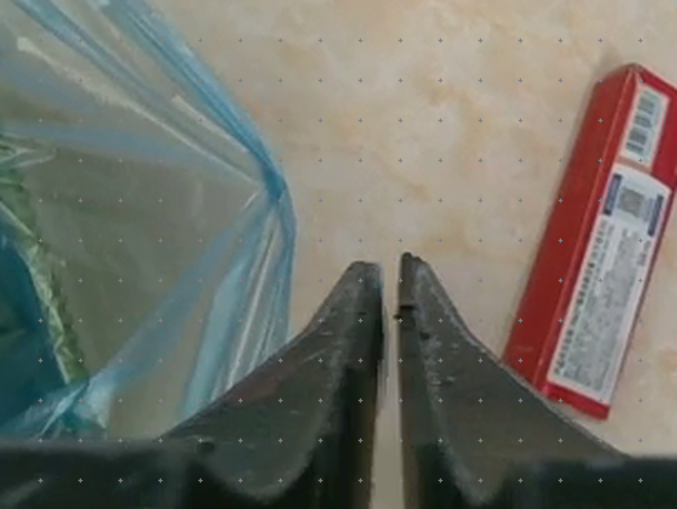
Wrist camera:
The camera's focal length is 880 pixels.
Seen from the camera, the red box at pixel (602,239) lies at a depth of 44.1 centimeters.
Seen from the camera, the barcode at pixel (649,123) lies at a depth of 45.5 centimeters.
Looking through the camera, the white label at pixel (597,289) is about 43.6 centimeters away.
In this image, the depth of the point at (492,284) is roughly 48.0 centimeters.
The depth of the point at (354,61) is 47.9 centimeters.
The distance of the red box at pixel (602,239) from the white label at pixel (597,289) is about 2.6 centimeters.
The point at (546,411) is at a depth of 8.6 centimeters.
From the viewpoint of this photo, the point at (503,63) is 49.2 centimeters away.
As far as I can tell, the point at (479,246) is 48.1 centimeters from the camera.
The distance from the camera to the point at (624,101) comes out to 45.8 centimeters.
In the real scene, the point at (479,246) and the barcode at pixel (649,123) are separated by 11.4 centimeters, point to point.
